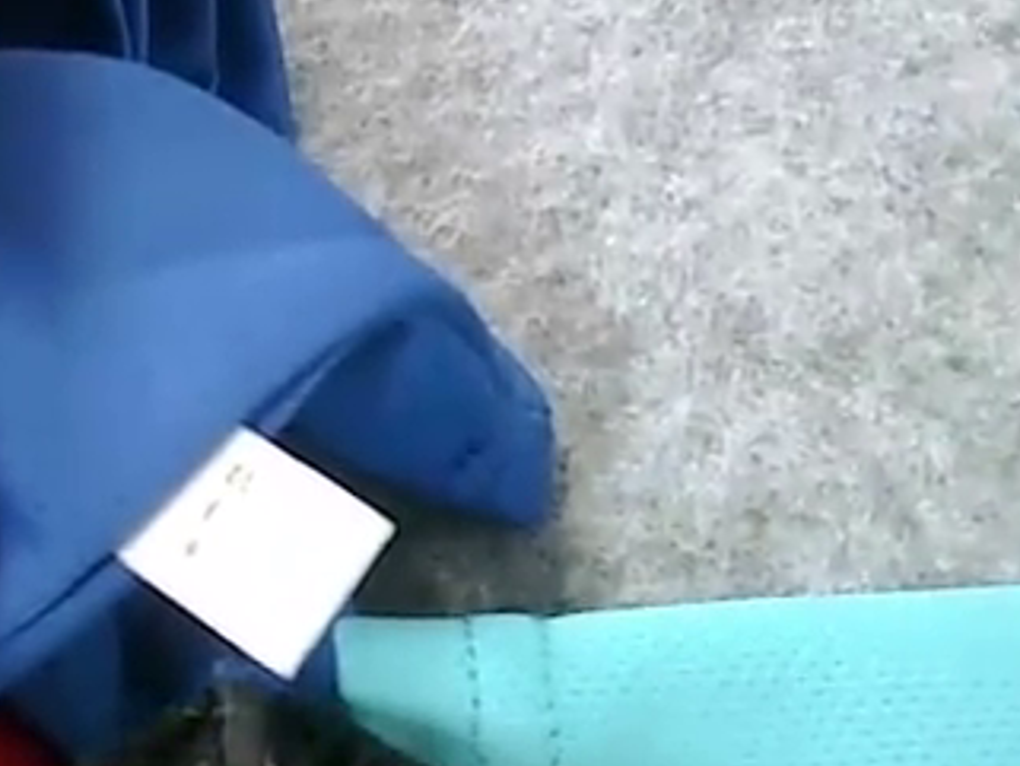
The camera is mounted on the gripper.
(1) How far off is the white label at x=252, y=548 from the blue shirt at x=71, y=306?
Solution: 2.4 centimetres
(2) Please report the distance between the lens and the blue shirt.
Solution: 11.4 centimetres
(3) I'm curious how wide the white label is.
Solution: 1.5 centimetres
